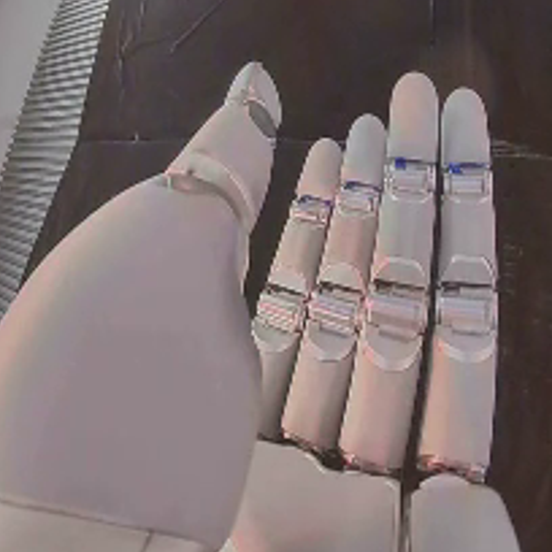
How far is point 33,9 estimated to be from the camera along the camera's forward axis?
4.134ft

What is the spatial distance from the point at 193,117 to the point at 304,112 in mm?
281

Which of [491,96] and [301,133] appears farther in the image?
[301,133]

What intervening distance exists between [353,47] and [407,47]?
114mm

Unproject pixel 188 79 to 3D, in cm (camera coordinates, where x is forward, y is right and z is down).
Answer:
(87.1, -21.8, -40.2)

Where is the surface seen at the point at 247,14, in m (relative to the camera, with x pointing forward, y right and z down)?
(0.836, -0.057, -0.524)

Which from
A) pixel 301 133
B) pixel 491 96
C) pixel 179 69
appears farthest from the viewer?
pixel 179 69

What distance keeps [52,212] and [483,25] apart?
1.187m

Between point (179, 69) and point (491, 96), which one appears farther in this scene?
point (179, 69)

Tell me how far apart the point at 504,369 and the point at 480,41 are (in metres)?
0.478

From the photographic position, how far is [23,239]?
102.7cm

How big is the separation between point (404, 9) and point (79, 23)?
1.149 m

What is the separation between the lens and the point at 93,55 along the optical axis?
1049mm

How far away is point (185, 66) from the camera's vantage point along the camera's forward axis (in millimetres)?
882

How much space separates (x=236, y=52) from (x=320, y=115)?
0.272 m

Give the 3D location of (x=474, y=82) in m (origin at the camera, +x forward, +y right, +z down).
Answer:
(0.612, 0.383, -0.275)

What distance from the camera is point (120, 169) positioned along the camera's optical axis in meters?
0.904

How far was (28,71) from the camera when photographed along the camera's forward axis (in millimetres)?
1184

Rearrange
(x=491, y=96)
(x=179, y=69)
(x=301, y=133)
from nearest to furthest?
1. (x=491, y=96)
2. (x=301, y=133)
3. (x=179, y=69)

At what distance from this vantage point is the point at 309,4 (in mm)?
773

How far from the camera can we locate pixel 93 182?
0.939 meters

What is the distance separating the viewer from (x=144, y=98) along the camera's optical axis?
91.7 cm
